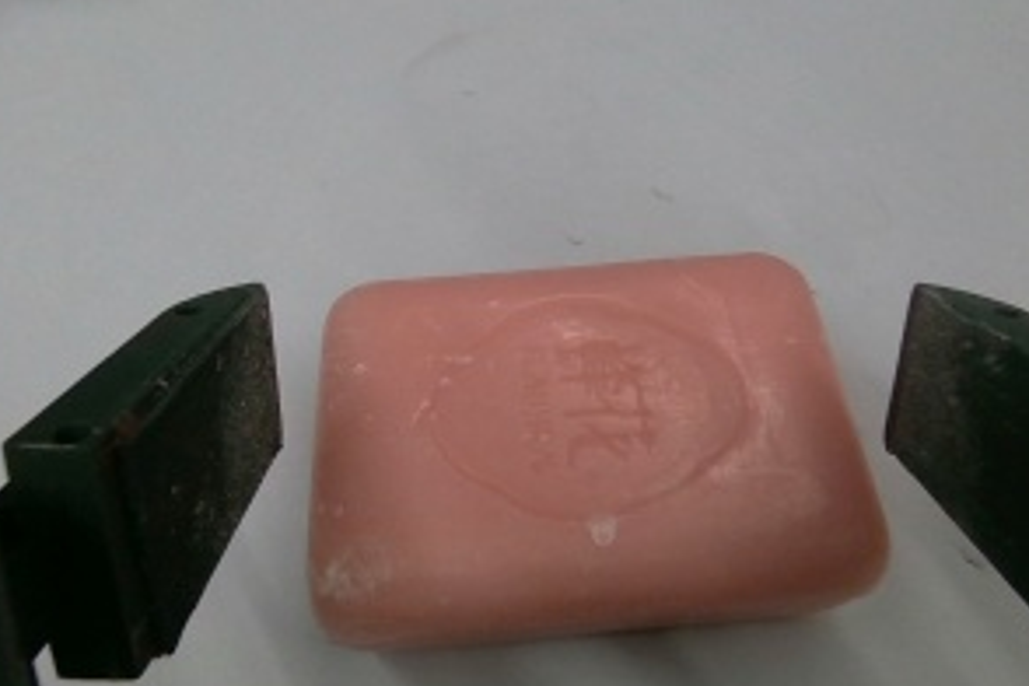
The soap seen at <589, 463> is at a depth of 10 cm.
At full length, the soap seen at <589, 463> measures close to 7 cm.
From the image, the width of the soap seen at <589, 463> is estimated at 5 cm.
